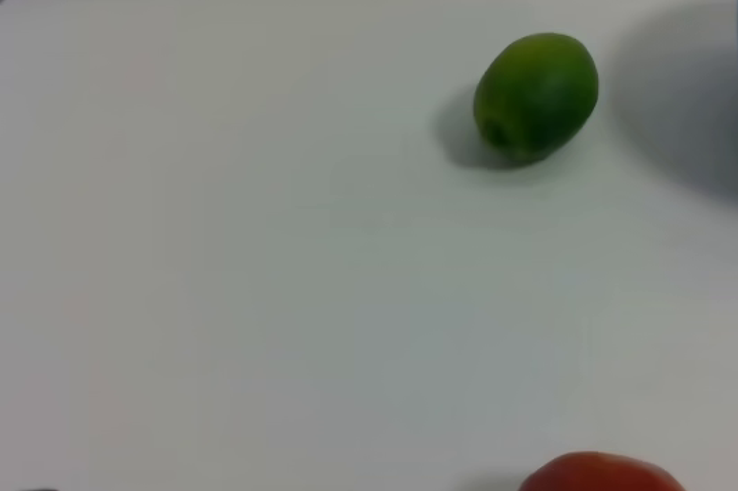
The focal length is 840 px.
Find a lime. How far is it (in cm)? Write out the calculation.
Location: (536, 90)
Edges: (488, 143), (584, 47)
Size in pixels = sqrt((584 - 488)^2 + (143 - 47)^2) = 136 px
Physical size: about 7.4 cm
Depth = focal length * physical size / size in pixels = 840 * 7.4 / 136 = 45.7 cm
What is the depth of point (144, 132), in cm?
50.7
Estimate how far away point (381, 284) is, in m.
0.425
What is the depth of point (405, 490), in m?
0.352
